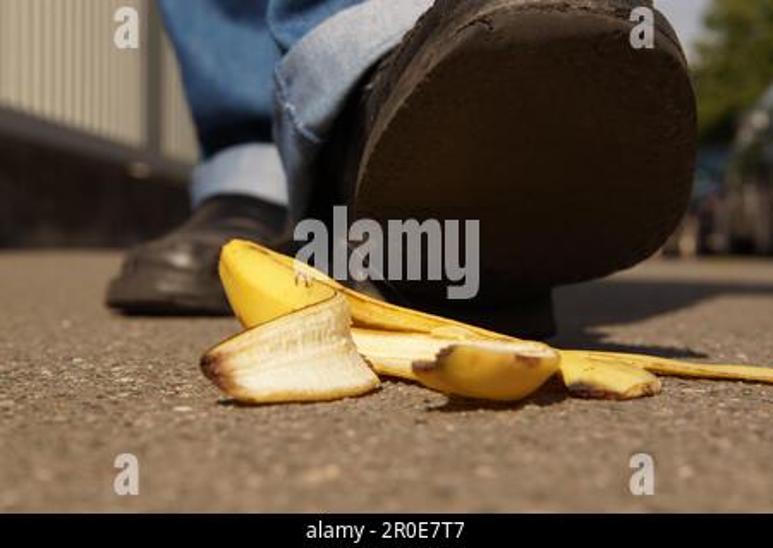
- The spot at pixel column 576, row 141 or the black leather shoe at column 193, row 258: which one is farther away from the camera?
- The black leather shoe at column 193, row 258.
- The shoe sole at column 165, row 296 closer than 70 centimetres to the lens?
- Nope.
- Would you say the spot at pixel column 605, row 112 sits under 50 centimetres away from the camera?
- Nope.
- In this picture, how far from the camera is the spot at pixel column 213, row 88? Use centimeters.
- 147 centimetres.
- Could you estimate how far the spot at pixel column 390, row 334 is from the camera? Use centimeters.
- 108 centimetres.
